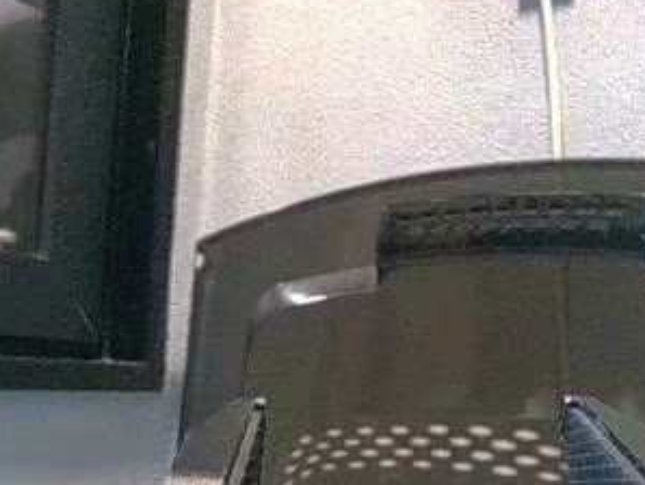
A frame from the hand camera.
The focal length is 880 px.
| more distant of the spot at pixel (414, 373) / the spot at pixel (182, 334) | The spot at pixel (182, 334) |
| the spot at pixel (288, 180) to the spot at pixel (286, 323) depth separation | 9.0 inches |
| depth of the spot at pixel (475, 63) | 25.7 inches |
